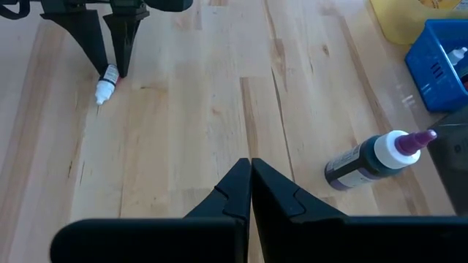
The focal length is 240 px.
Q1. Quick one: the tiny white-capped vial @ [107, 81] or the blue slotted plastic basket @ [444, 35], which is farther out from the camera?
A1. the blue slotted plastic basket

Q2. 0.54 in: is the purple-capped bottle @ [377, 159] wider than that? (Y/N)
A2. Y

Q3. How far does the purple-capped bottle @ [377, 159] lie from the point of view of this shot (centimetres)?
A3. 18.5 cm

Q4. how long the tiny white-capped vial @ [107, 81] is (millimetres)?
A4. 50 mm

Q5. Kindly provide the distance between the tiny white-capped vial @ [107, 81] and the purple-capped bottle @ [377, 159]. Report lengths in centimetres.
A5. 28.0 cm

